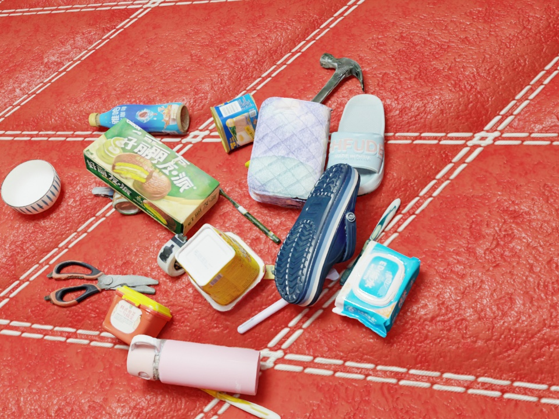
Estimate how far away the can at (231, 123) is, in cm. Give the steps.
Opposite edges: (230, 100), (246, 144)
Real size parallel to the image plane ≈ 9.2 cm
Size in pixels = √((246 - 230)² + (144 - 100)²) = 47 px
Focal length ≈ 530 px
Depth = focal length × real size / size in pixels = 530 × 9.2 / 47 = 103.7 cm
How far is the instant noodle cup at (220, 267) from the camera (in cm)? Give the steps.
Opposite edges: (192, 235), (247, 292)
Real size parallel to the image plane ≈ 12.7 cm
Size in pixels = √((247 - 192)² + (292 - 235)²) = 79 px
Depth = focal length × real size / size in pixels = 530 × 12.7 / 79 = 85.2 cm
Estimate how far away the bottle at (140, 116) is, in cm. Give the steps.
Opposite edges: (89, 118), (189, 118)
Real size parallel to the image plane ≈ 21.5 cm
Size in pixels = 189 - 89 = 100 px
Depth = focal length × real size / size in pixels = 530 × 21.5 / 100 = 114.0 cm
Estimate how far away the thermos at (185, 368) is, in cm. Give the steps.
Opposite edges: (127, 355), (259, 373)
Real size parallel to the image plane ≈ 20.0 cm
Size in pixels = √((259 - 127)² + (373 - 355)²) = 133 px
Depth = focal length × real size / size in pixels = 530 × 20.0 / 133 = 79.7 cm
